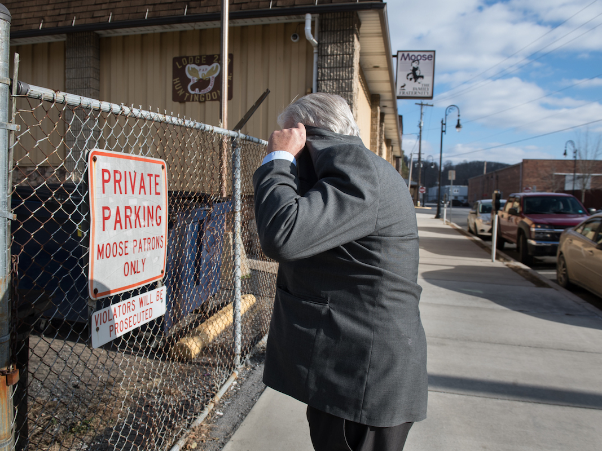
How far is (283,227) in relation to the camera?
1.30 m

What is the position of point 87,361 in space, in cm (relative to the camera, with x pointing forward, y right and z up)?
(351, -172, -110)

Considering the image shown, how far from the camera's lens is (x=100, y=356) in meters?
3.69

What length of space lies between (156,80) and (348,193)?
8.14 metres

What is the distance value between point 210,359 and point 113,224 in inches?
77.6

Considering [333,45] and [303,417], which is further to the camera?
[333,45]

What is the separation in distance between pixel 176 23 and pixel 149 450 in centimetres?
726

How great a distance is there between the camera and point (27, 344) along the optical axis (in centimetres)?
174

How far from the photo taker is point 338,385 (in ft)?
4.88

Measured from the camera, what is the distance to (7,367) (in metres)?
1.43

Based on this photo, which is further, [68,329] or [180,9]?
[180,9]

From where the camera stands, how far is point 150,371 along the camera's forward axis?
306 centimetres

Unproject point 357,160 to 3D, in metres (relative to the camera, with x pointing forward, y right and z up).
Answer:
(1.42, 0.18, 0.21)

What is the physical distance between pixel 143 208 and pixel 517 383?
3197 mm

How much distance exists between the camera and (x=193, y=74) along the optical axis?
826 centimetres

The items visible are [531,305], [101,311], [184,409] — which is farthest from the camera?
[531,305]

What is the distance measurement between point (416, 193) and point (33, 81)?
52553 millimetres

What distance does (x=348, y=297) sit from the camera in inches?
58.0

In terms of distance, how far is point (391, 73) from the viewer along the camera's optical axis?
33.4 feet

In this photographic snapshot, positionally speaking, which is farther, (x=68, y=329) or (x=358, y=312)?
(x=68, y=329)

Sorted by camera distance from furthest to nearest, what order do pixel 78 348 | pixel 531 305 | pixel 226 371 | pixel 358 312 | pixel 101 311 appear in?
pixel 531 305 > pixel 78 348 > pixel 226 371 > pixel 101 311 > pixel 358 312

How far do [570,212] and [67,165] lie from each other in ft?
36.0

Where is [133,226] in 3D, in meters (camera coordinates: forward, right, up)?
(2.01, -0.77, 0.00)
